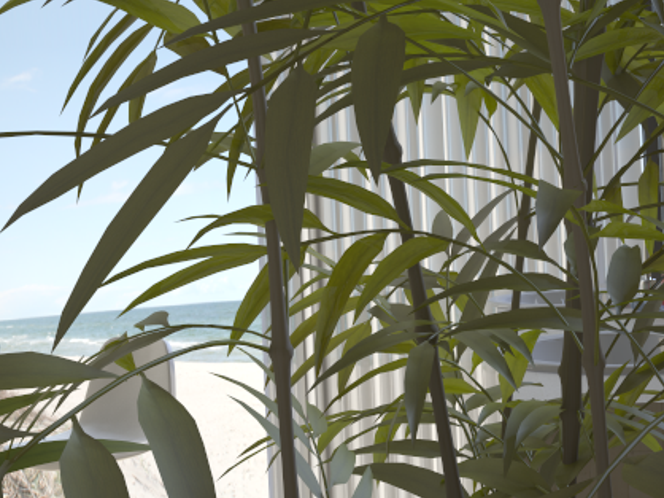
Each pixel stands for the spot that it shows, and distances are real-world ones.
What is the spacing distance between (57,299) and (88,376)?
14.5 meters

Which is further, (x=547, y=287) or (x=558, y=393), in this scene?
(x=558, y=393)

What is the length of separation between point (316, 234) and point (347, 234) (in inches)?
144

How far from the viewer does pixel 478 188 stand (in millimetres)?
4359

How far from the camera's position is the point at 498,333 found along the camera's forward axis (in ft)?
2.44

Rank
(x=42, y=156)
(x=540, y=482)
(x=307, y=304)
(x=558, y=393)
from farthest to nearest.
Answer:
1. (x=42, y=156)
2. (x=558, y=393)
3. (x=307, y=304)
4. (x=540, y=482)

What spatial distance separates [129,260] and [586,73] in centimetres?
1428

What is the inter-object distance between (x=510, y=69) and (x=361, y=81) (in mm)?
251

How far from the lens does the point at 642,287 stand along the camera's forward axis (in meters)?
3.56

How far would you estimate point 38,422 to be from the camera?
14754mm

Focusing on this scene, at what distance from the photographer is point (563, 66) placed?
0.61 metres

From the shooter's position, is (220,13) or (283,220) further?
(220,13)

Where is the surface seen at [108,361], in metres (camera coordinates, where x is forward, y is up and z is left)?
(0.72, -0.06, 0.11)

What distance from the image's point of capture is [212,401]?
15.0m

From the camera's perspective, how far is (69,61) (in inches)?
579

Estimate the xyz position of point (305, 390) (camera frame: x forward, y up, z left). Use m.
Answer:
(4.39, -0.44, 0.08)

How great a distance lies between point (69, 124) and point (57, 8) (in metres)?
1.22

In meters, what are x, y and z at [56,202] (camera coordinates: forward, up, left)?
(14.73, 0.49, 2.88)

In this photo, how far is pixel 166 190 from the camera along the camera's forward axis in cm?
46

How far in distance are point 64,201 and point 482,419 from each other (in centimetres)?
1426

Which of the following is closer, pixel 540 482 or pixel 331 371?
pixel 331 371

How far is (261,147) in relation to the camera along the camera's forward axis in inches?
26.9

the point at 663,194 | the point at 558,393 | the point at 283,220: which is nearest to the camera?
the point at 283,220
